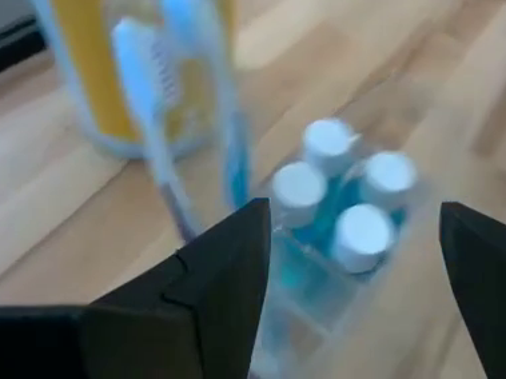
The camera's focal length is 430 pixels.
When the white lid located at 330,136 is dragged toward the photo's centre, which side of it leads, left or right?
left

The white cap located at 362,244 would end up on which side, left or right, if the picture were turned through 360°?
right

